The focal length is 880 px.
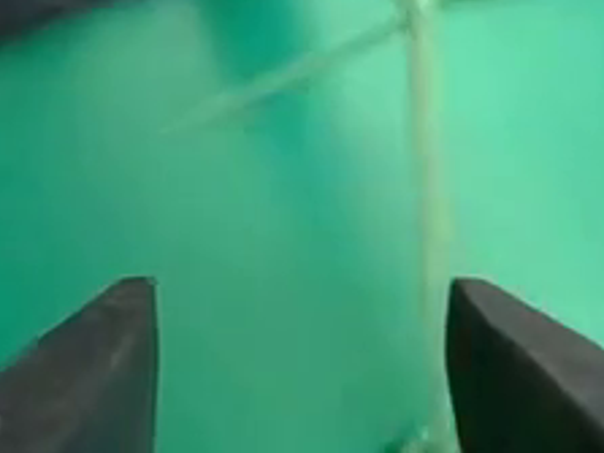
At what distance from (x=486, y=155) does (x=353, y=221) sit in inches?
2.85

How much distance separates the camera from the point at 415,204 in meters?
0.431

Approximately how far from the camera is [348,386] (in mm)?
385

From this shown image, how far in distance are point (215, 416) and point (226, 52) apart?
23.3cm

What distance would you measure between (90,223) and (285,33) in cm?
16.4

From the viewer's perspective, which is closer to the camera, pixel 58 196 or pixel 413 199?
pixel 413 199

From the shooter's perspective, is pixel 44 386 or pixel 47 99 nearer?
pixel 44 386

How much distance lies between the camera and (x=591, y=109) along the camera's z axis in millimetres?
440

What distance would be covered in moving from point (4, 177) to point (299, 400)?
240 millimetres

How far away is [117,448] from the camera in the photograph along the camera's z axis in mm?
83

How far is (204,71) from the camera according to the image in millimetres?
523

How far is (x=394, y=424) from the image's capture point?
0.370 m

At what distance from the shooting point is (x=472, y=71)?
472mm

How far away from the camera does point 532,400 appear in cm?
8.5

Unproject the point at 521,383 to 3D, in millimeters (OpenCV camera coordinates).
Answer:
(20, 15, 86)

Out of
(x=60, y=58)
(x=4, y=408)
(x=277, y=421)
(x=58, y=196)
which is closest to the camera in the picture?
(x=4, y=408)

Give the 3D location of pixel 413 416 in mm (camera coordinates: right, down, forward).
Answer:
(44, 77, 371)

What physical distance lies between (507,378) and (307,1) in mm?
473

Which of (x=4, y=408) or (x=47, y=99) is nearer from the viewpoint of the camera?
(x=4, y=408)

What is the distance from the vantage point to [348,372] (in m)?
0.389

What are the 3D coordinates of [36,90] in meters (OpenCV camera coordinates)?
(-0.172, -0.087, 0.551)

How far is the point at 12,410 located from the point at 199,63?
0.472 meters

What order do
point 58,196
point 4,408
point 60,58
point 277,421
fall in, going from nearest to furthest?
1. point 4,408
2. point 277,421
3. point 58,196
4. point 60,58
